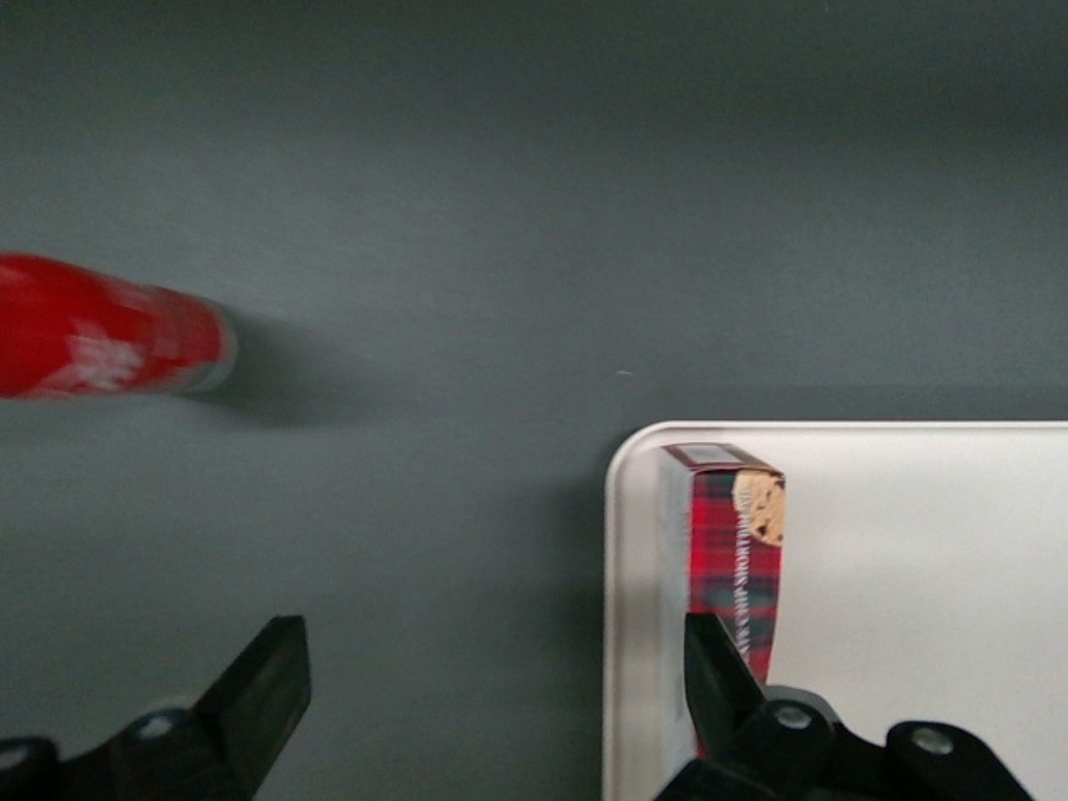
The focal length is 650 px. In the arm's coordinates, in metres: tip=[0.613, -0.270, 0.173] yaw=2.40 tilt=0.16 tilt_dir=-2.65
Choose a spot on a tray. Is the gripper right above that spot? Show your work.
Tray: at (925, 593)
Going straight down, the gripper lands at: (496, 504)
Error right in the picture ≈ 0.230 m
Error up in the picture ≈ -0.054 m
Picture right, in the arm's axes = (cos(yaw), sin(yaw)) = (cos(2.40), sin(2.40)) = (-0.737, 0.675)
Picture up, in the arm's axes = (-sin(yaw), cos(yaw)) = (-0.675, -0.737)
Move = error right × picture right + error up × picture up = 0.230 × (-0.737, 0.675) + (-0.054) × (-0.675, -0.737) = (-0.133, 0.195) m
Goal = tip + move = (0.613, -0.270) + (-0.133, 0.195) = (0.480, -0.075) m
Length of the move = √((-0.133)² + 0.195²) = 0.236 m
Lined up (within 0.02 m)? 0.236 ≥ 0.02, so no
